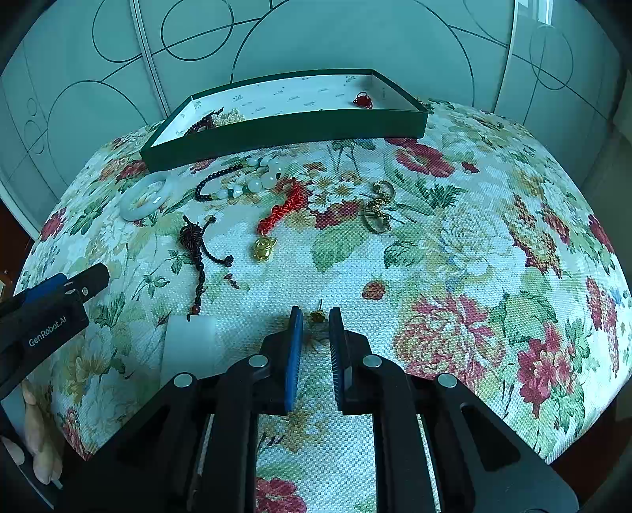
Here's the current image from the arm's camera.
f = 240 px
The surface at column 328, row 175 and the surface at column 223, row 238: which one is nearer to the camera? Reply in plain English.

It looks like the surface at column 223, row 238 is nearer.

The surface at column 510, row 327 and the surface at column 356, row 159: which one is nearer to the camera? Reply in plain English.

It looks like the surface at column 510, row 327 is nearer.

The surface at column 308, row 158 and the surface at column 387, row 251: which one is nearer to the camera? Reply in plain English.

It looks like the surface at column 387, row 251 is nearer.

